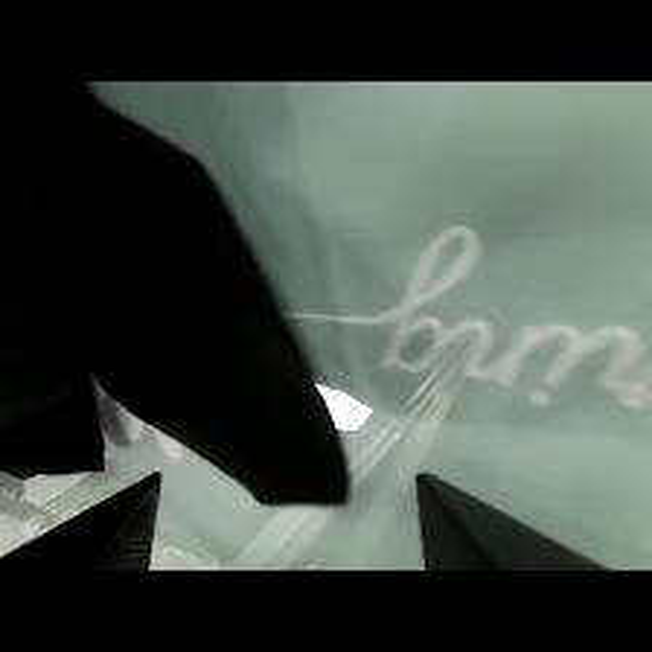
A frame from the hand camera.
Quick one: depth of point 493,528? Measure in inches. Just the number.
6.1
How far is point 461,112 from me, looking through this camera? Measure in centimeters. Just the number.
14.2
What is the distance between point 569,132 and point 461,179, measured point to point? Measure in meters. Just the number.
0.024
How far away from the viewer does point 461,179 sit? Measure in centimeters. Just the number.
15.0
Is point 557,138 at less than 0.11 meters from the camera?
Nope.
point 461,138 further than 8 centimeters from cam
Yep.
